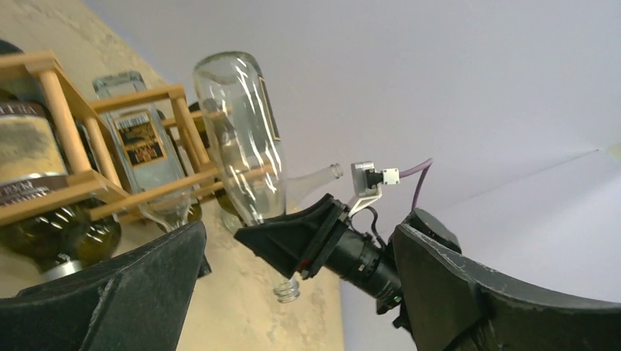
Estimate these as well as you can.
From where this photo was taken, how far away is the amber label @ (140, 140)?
16.3in
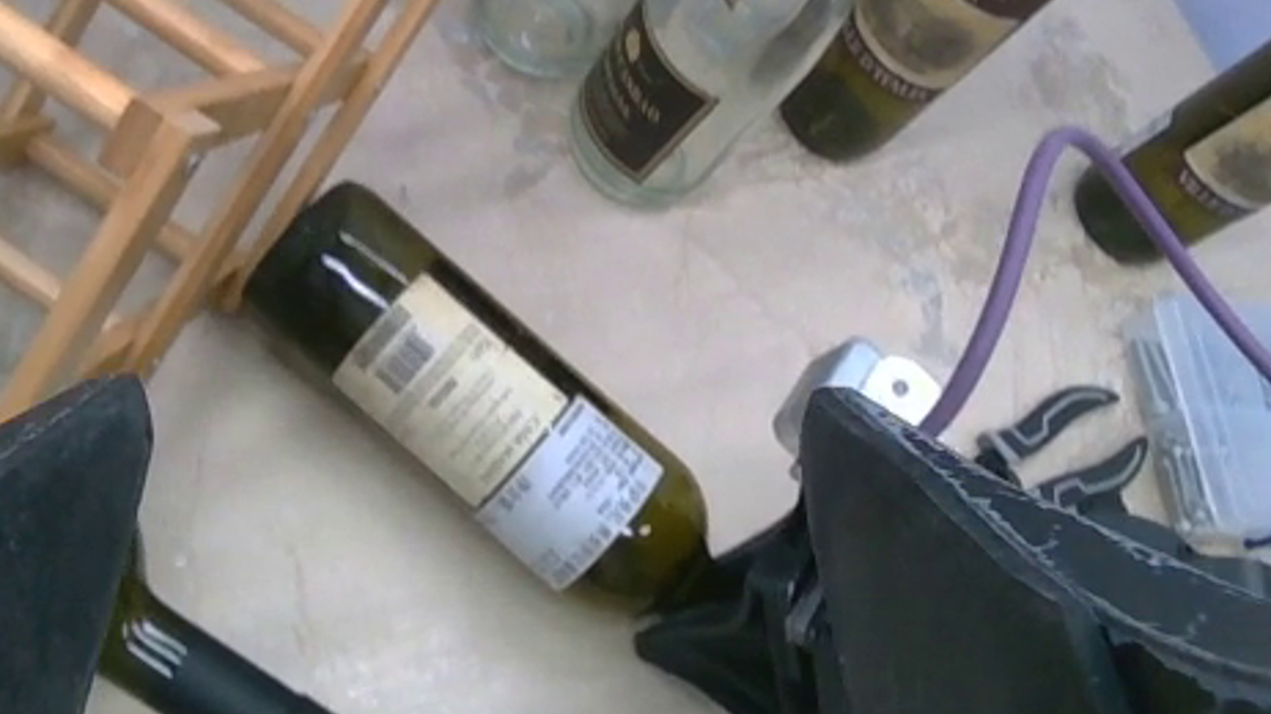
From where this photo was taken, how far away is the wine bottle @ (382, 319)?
17.3in
